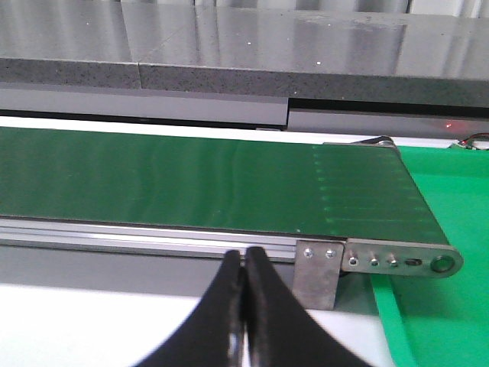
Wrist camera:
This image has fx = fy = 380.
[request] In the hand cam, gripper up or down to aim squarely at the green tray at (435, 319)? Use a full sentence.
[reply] Per the wrist feed, pointing the jaws at the green tray at (435, 319) needs a move down.
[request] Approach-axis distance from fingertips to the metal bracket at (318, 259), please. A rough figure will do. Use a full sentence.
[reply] Depth-wise, along the approach, the metal bracket at (318, 259) lies in front of the fingers by 139 mm.
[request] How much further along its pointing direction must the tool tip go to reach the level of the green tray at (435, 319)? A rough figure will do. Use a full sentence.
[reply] The fingertips would draw level with the green tray at (435, 319) after a forward move of 140 mm.
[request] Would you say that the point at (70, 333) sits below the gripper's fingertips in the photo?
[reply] Yes.
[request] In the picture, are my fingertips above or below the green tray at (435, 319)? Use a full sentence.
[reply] In the picture, the fingertips are above the green tray at (435, 319).
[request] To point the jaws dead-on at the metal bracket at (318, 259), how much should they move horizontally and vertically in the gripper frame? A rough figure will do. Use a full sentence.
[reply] The sideways and vertical offset from the gripper's axis to the metal bracket at (318, 259) is 52 mm right and 84 mm down.
